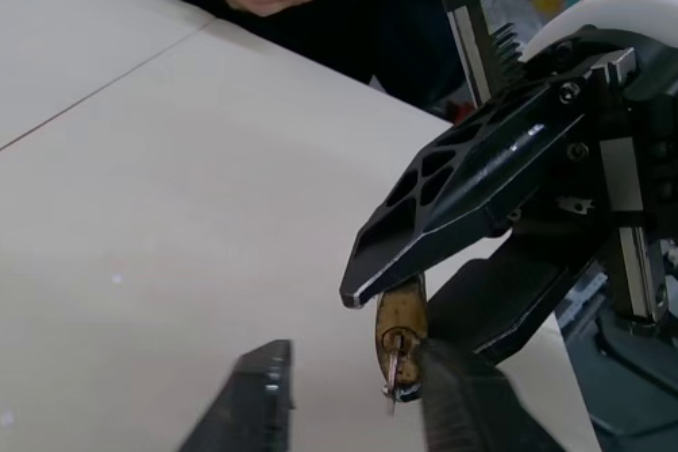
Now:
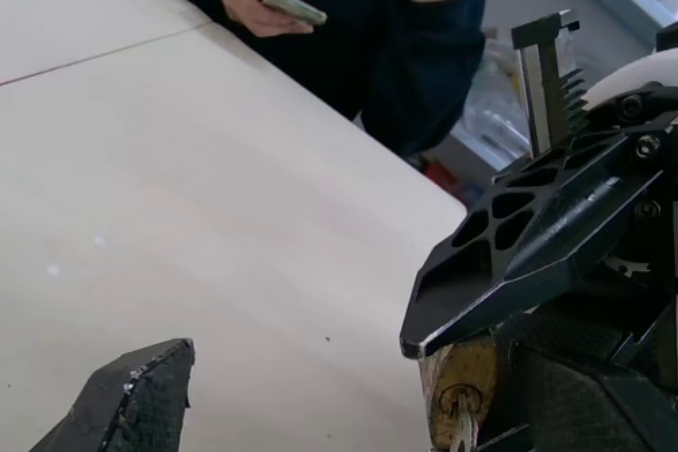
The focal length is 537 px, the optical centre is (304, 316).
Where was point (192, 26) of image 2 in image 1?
[197, 27]
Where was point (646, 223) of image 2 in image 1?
moved
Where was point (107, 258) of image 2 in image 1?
[160, 257]
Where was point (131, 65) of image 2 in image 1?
[148, 79]
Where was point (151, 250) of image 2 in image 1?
[197, 243]
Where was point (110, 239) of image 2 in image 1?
[159, 241]
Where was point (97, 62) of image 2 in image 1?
[118, 84]
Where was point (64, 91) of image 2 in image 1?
[94, 117]
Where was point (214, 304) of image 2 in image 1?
[260, 281]
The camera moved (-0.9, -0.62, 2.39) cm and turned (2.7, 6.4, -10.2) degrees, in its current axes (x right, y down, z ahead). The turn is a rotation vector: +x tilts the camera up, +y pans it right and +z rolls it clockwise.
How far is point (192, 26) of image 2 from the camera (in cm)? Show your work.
In image 1: (197, 27)
Lens distortion: small
Without the rotation = (197, 27) rotated by (-2.7, -6.4, 10.2) degrees = (188, 33)
Disparity in y = 33 - 26 = 7 px, too small to triangulate
Estimated depth ≈ 51.8 cm
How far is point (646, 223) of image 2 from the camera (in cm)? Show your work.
In image 1: it moved, so can't triangulate
Estimated depth ≈ 11.6 cm
